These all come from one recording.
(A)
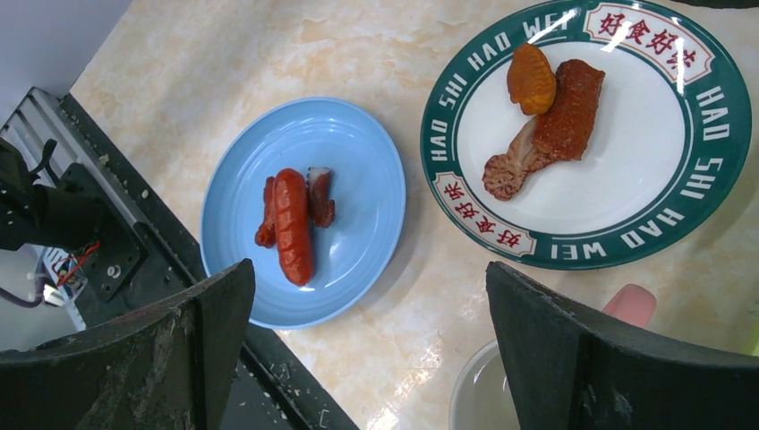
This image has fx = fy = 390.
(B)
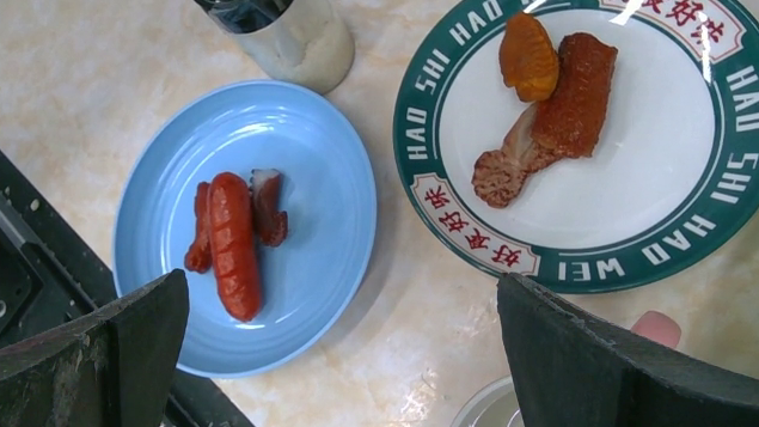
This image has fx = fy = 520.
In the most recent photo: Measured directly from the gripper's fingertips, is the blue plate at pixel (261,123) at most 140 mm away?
no

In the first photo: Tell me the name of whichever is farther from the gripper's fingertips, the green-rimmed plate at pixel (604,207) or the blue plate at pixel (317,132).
blue plate

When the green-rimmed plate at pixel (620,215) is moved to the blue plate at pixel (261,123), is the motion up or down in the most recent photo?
up

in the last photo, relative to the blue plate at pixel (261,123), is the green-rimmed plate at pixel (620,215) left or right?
right

